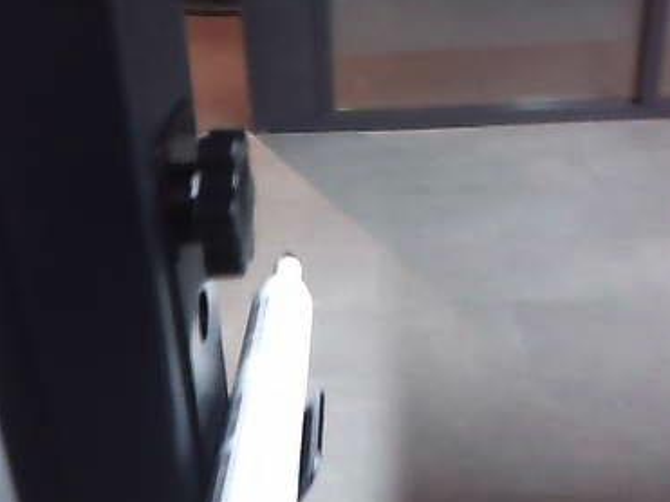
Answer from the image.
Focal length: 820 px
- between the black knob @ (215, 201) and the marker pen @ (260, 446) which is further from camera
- The marker pen.
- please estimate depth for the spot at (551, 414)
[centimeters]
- 153.1 cm.
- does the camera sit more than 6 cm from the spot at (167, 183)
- Yes.
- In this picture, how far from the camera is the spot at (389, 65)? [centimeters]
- 289.0 cm.
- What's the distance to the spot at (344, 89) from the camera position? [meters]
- 2.924 m.
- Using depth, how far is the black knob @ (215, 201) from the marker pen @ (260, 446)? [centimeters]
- 4.8 cm.
